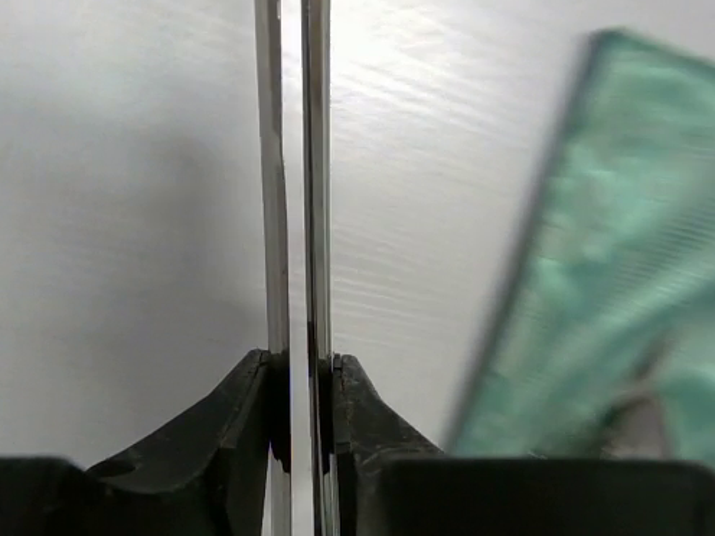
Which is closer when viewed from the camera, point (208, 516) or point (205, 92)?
point (208, 516)

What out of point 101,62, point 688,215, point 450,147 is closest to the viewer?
point 101,62

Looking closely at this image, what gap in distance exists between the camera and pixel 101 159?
172 mm

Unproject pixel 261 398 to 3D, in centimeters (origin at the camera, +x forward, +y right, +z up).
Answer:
(11.6, -2.0, -2.7)

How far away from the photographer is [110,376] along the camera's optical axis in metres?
0.191

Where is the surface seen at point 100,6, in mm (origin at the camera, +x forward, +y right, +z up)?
(161, -73, 75)

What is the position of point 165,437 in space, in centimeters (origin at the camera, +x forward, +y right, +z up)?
(8.7, -3.1, -2.7)

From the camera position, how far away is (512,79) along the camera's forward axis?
19.4 cm

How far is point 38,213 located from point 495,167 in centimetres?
15.1

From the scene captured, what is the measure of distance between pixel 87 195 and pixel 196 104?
0.044 metres

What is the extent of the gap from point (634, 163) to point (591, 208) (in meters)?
0.021

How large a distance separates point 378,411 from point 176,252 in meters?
0.110

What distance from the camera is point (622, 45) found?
0.641 ft

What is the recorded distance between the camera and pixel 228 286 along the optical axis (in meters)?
0.191

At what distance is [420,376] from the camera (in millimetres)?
217

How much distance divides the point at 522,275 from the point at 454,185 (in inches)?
1.67

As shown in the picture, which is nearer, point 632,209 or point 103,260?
point 103,260

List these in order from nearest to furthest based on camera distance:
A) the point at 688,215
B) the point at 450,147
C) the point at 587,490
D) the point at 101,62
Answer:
1. the point at 587,490
2. the point at 101,62
3. the point at 450,147
4. the point at 688,215

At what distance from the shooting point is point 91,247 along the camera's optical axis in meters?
0.178

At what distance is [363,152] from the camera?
189 mm

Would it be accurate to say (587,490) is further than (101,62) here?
No

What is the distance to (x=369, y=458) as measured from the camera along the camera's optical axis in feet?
0.257

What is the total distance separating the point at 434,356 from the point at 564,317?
5.1cm
